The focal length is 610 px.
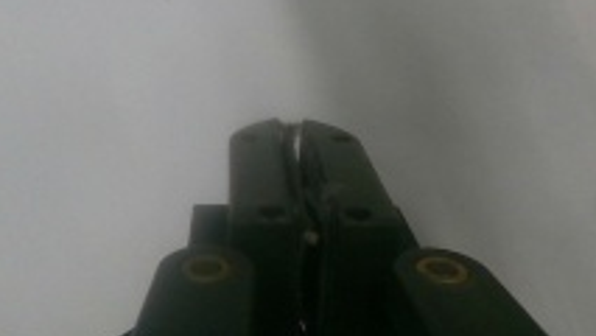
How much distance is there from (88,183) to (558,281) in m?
0.144

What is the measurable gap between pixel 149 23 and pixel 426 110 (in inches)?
3.50

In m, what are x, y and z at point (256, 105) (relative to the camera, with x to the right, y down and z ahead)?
(-0.013, -0.019, 0.184)

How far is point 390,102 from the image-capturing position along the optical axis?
0.625ft

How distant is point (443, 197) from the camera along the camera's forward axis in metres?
0.191

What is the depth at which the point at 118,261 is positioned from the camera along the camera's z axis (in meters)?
0.174

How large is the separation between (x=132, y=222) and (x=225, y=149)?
0.114 feet

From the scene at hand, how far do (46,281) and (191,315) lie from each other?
4.83 inches

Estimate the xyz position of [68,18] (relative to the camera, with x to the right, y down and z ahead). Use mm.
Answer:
(-70, -46, 177)

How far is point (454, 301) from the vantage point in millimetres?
70

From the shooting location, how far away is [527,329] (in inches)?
2.59

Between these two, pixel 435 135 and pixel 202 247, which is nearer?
pixel 202 247

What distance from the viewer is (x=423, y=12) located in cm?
19.4

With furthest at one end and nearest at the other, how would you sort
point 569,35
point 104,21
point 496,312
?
point 569,35
point 104,21
point 496,312

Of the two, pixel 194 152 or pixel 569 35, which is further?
pixel 569 35

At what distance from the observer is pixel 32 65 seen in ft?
0.572

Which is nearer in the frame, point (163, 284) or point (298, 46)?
point (163, 284)

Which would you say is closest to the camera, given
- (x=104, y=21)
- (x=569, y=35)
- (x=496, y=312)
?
(x=496, y=312)

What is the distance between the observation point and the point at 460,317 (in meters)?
0.067

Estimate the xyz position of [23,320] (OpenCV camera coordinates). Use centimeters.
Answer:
(-7.9, 4.4, 16.9)

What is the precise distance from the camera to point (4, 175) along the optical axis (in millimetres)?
171

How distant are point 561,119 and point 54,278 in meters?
0.161
